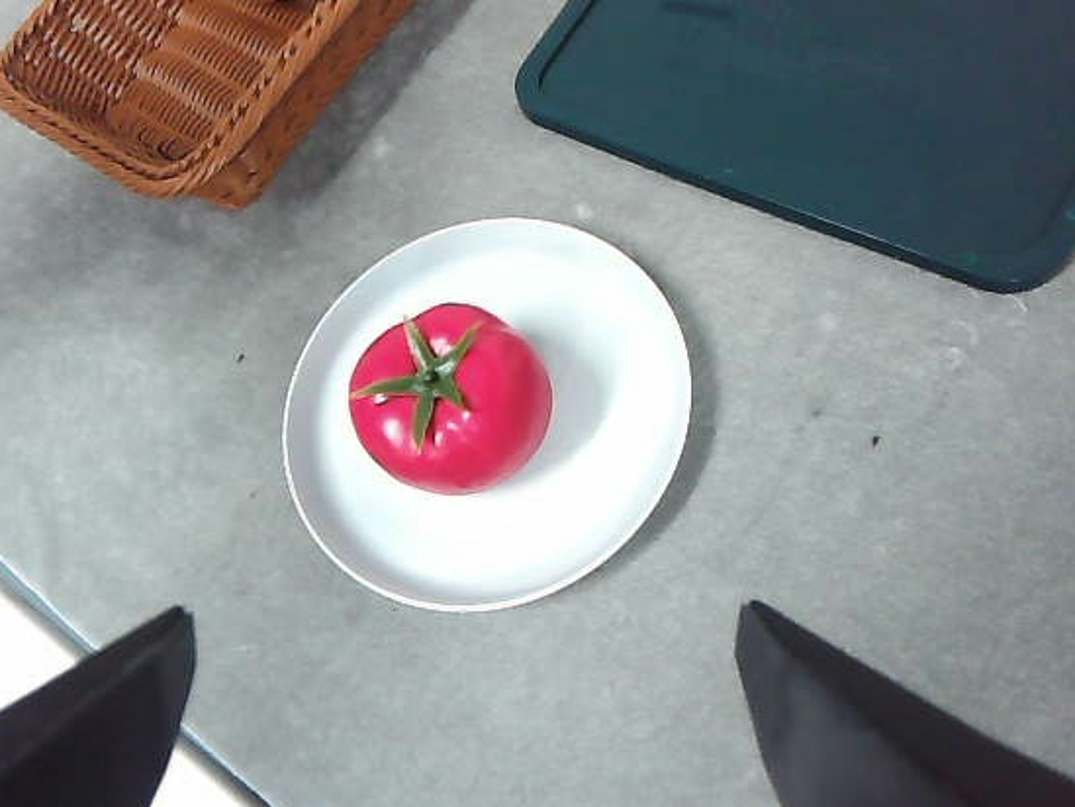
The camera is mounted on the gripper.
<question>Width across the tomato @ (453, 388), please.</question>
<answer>approximately 8.1 cm</answer>
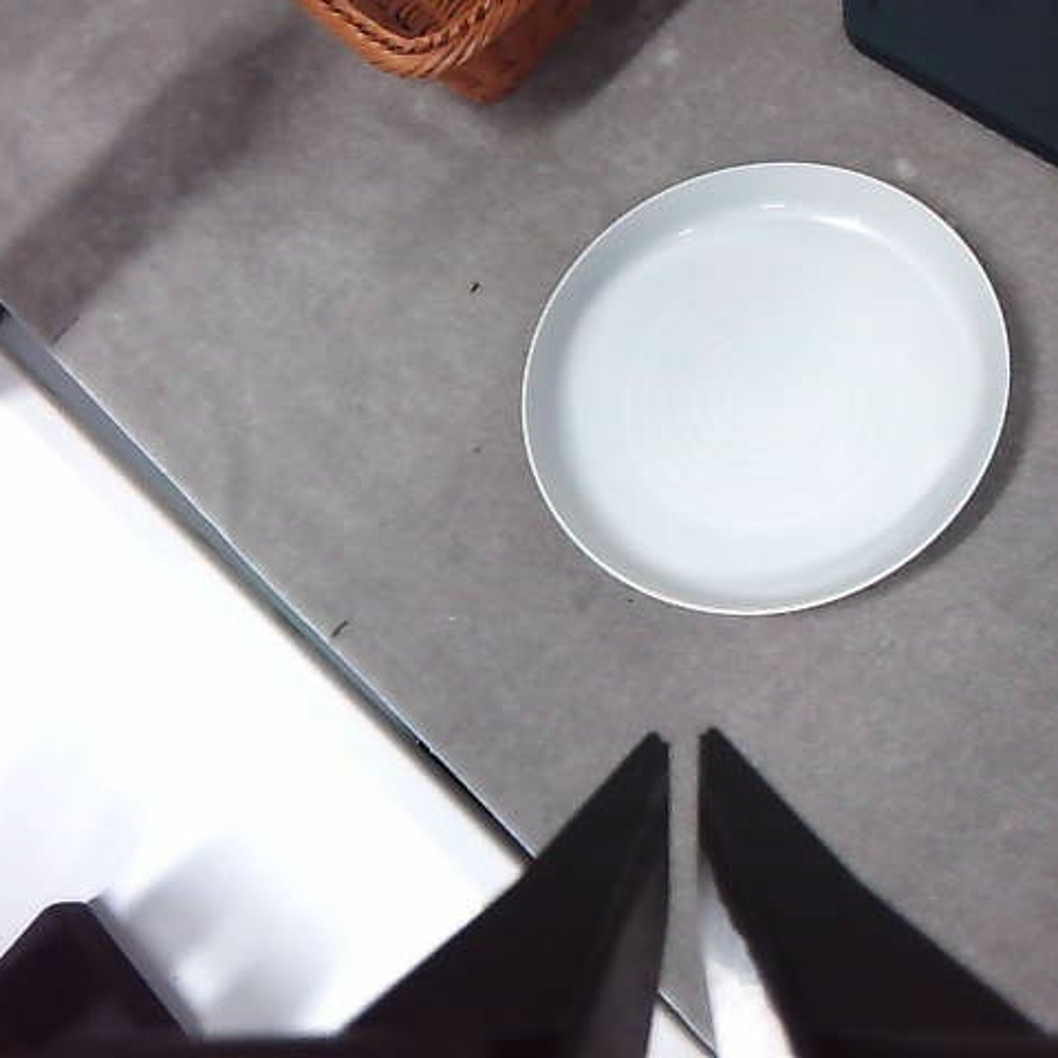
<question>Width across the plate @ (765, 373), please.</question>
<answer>approximately 18.7 cm</answer>
